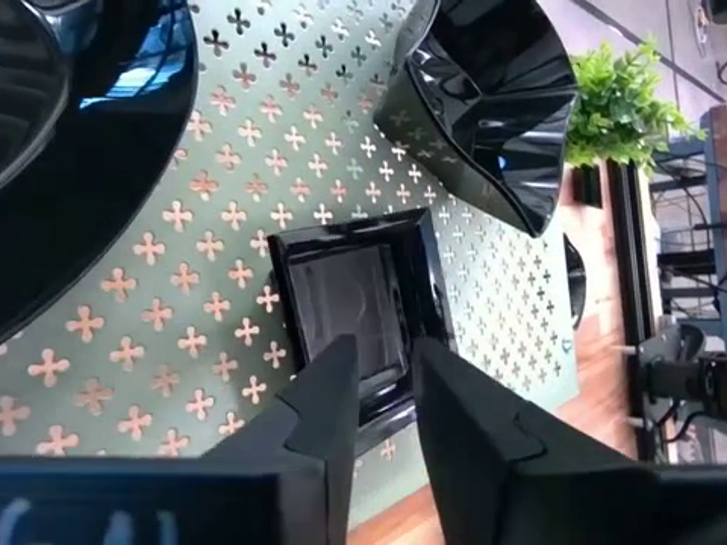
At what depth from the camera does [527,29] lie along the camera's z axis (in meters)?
0.197

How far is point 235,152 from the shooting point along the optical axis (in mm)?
135

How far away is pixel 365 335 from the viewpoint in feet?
0.485

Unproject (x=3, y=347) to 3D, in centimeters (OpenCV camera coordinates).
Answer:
(-7.2, 1.5, 9.5)

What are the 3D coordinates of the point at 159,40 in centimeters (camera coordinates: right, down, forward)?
(-4.2, -4.8, 9.9)

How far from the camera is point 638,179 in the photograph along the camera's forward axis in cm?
78.8

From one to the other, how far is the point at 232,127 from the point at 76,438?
3.39 inches

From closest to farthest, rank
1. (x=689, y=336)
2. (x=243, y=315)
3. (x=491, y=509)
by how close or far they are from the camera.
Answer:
(x=491, y=509), (x=243, y=315), (x=689, y=336)

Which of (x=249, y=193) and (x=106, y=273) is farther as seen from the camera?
(x=249, y=193)

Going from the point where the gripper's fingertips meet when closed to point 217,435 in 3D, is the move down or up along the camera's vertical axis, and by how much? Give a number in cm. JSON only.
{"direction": "down", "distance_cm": 2.2}

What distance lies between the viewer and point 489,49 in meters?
0.203

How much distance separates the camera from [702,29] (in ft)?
15.711

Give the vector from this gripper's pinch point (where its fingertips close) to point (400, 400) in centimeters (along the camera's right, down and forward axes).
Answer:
(0.5, 2.1, 4.6)

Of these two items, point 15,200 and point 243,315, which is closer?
point 15,200

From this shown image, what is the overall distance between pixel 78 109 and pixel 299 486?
9.0 cm

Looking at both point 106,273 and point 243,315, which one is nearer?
point 106,273

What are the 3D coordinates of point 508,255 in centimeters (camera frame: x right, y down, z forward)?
(6.7, -0.8, 22.9)

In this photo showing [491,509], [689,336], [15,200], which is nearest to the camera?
[491,509]

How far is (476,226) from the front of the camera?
213mm

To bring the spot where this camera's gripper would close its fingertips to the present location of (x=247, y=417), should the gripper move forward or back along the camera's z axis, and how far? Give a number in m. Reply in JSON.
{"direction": "forward", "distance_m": 0.022}

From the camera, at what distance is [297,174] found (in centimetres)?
14.9

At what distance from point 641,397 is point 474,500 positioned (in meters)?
0.792

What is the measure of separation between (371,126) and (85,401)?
12.3 centimetres

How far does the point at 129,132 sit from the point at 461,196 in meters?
0.130

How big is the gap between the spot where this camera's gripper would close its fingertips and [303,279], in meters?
0.037

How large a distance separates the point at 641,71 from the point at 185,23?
429mm

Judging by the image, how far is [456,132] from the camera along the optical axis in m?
0.205
